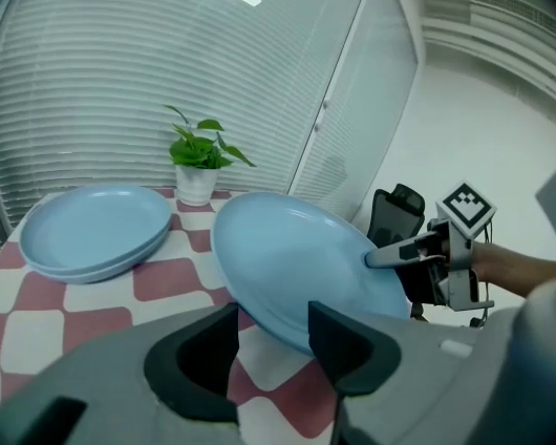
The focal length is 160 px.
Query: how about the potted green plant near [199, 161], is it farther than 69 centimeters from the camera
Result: no
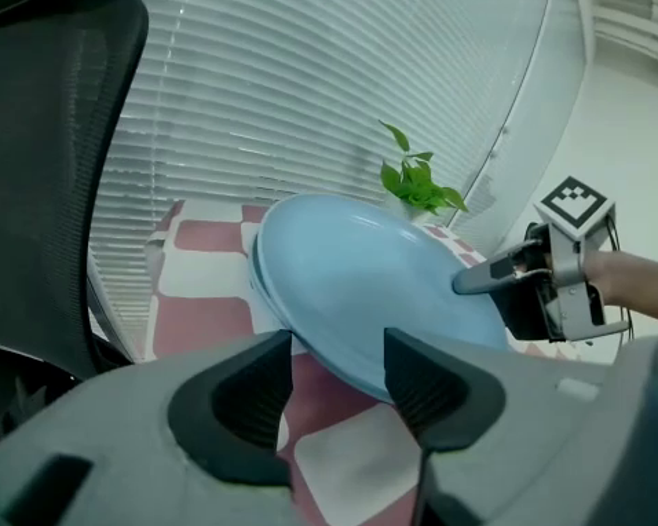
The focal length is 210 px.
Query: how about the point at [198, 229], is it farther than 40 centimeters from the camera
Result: no
